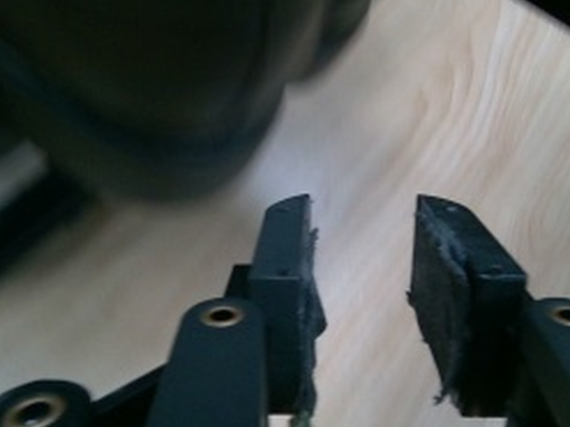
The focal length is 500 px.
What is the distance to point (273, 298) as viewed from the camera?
0.256 ft

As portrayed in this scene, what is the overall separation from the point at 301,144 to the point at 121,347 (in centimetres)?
16.6

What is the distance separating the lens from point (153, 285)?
10.20 inches

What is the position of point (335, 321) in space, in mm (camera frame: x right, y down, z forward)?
(27, 58, 267)

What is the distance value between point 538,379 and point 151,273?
8.86 inches

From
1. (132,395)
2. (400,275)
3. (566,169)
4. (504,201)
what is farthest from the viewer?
(566,169)

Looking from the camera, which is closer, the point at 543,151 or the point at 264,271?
the point at 264,271

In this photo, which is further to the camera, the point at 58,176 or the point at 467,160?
the point at 467,160

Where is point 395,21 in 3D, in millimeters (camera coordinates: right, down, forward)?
(94, -162, 424)

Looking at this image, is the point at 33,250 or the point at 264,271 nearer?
the point at 264,271

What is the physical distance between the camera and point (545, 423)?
0.063 metres

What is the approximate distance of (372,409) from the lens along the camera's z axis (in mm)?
245

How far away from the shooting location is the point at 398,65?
1.290 feet

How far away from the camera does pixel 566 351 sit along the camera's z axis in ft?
0.189

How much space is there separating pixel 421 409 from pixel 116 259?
0.572ft

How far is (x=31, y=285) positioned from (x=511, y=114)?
0.352 metres

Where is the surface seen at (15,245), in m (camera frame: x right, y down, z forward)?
(-0.129, 0.016, 0.246)

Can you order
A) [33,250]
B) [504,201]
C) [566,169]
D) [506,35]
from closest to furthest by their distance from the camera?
1. [33,250]
2. [504,201]
3. [566,169]
4. [506,35]

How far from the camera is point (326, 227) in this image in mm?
298

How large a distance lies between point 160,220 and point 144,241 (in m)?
0.015

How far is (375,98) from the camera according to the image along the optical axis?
0.367m

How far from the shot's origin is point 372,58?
0.391 metres

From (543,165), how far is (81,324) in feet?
1.075
